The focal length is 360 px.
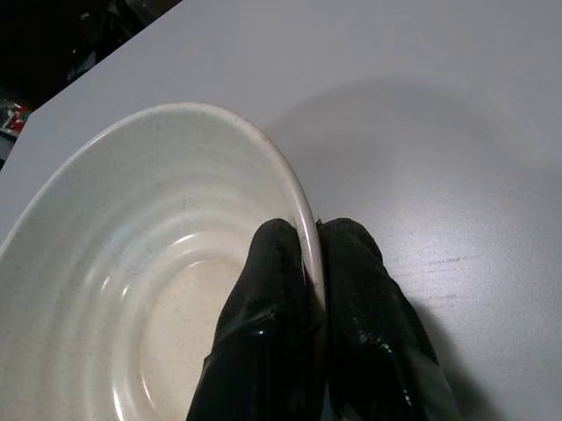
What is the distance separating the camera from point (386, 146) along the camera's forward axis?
0.177 metres

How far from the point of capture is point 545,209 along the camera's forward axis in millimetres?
125

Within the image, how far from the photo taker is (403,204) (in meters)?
0.158

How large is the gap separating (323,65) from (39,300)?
203mm

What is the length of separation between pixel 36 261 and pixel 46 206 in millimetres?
25

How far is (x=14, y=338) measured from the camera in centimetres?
15.1

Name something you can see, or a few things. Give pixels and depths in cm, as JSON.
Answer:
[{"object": "bowl", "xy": [133, 264], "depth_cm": 16.9}]

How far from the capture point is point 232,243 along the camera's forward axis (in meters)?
0.148

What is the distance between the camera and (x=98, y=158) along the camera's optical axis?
14.9 centimetres

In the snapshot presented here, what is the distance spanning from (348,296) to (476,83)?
0.479 feet

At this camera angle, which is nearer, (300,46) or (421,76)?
(421,76)

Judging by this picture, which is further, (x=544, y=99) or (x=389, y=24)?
(x=389, y=24)

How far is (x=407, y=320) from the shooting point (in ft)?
0.197

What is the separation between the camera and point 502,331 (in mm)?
116

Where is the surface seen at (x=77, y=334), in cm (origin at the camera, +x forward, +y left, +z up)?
(16.1, 9.3, -5.8)

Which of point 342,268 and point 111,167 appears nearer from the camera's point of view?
point 342,268

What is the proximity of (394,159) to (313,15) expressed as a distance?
15.3 centimetres

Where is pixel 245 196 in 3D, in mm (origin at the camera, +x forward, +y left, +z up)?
(136, 14, 4)
